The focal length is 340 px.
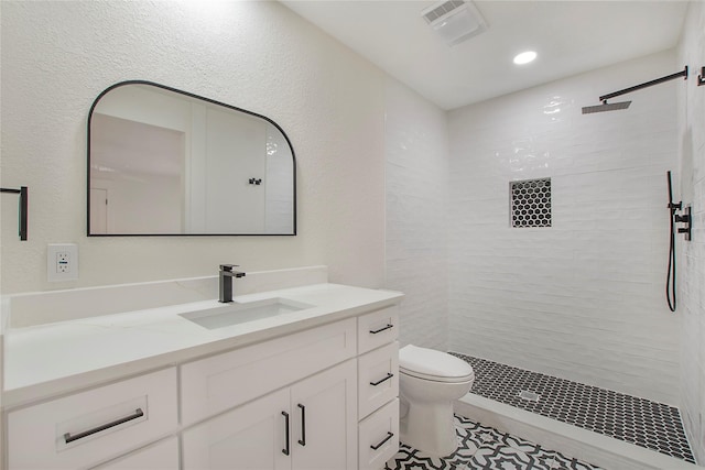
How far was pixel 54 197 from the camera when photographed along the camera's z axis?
1158 mm

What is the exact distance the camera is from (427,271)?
299cm

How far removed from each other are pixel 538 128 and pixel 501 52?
31.1 inches

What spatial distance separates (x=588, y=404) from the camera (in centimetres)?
226

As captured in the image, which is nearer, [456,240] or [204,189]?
[204,189]

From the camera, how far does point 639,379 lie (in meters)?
2.36

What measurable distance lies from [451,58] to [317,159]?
125 cm

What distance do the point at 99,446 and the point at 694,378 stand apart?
253 centimetres

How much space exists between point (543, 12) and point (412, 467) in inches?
101

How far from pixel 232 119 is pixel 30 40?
0.71 meters

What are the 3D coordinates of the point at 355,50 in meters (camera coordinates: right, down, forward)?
(0.02, -1.24, 2.28)

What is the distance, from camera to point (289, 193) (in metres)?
1.86

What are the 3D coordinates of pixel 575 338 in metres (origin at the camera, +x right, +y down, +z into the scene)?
(1.71, 0.79, 2.61)

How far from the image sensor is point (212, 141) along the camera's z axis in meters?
1.57

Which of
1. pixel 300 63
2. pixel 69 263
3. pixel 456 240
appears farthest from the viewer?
pixel 456 240

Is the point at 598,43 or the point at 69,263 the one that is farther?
the point at 598,43

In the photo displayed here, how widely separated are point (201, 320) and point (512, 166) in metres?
2.68

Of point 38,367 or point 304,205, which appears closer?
point 38,367

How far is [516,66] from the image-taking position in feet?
8.13

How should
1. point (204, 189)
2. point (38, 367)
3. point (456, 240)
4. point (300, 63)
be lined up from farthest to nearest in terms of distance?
point (456, 240), point (300, 63), point (204, 189), point (38, 367)

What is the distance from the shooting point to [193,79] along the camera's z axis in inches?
58.9

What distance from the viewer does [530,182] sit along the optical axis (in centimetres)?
286

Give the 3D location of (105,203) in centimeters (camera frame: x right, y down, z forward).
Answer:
(-92, -12, 126)
